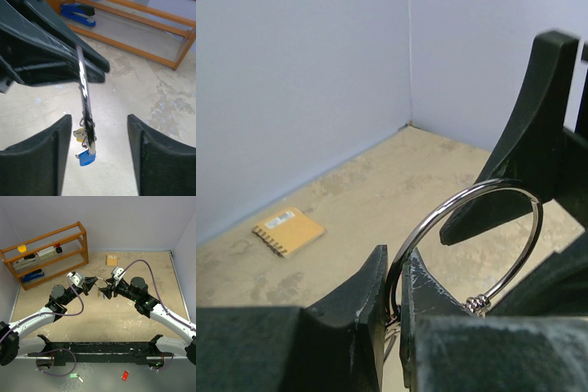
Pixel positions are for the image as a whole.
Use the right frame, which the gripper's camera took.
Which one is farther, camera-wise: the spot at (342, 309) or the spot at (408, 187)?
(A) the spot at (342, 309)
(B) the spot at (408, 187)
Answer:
B
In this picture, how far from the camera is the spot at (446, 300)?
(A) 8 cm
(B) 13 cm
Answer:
A
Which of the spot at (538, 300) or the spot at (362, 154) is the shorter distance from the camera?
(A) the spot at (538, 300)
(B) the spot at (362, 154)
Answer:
A
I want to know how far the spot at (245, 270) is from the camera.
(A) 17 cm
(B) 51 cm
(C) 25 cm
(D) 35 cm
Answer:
B
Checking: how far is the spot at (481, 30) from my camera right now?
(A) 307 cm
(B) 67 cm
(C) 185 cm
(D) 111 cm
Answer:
B
